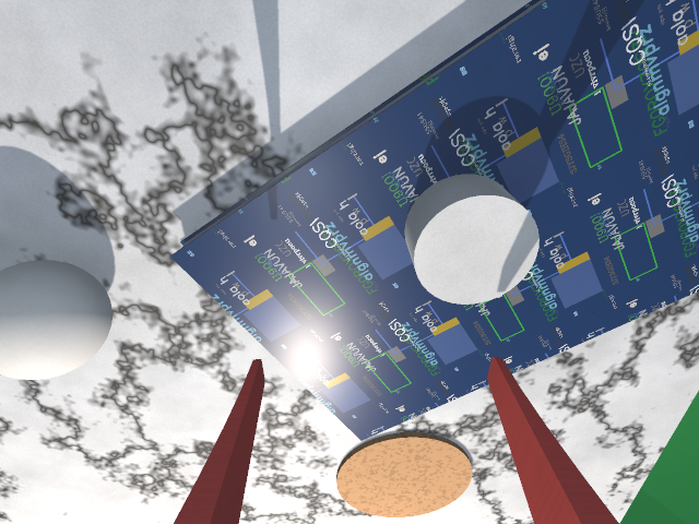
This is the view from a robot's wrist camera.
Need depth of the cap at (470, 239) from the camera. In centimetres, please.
15.2

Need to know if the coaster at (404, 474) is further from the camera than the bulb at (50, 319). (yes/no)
Yes.

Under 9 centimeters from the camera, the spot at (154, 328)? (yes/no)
No.

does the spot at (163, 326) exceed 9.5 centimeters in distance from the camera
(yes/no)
Yes.

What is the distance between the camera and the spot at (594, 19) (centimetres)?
13.8

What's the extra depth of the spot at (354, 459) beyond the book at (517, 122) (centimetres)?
12.0

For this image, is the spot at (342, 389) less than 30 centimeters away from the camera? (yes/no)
Yes.

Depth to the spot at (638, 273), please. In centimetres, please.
19.2

